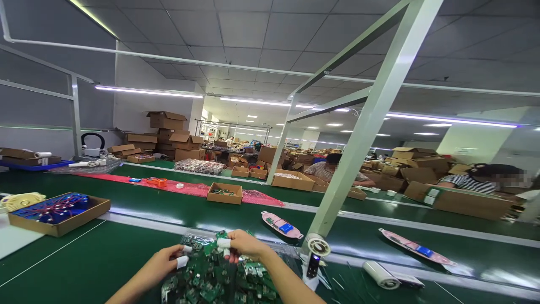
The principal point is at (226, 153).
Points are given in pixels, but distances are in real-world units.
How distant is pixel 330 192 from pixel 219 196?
560 millimetres

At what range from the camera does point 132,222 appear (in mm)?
566

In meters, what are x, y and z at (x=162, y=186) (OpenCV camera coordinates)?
(-0.446, 0.305, 0.919)

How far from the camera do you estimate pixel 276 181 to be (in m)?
1.26

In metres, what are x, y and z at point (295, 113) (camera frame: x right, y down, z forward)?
(0.524, -0.404, 1.014)

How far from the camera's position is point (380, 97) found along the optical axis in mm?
351

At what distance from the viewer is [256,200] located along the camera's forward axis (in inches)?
34.50

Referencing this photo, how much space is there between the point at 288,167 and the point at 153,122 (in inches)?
151.94

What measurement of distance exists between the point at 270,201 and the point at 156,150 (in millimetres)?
3110

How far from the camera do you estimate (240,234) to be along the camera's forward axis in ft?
1.17

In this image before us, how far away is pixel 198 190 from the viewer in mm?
925

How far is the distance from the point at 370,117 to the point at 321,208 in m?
0.41

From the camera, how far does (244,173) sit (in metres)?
1.42

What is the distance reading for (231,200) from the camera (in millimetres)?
807

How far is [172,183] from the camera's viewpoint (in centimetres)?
101.5

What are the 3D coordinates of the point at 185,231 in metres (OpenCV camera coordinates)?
(-0.163, 0.407, 0.520)
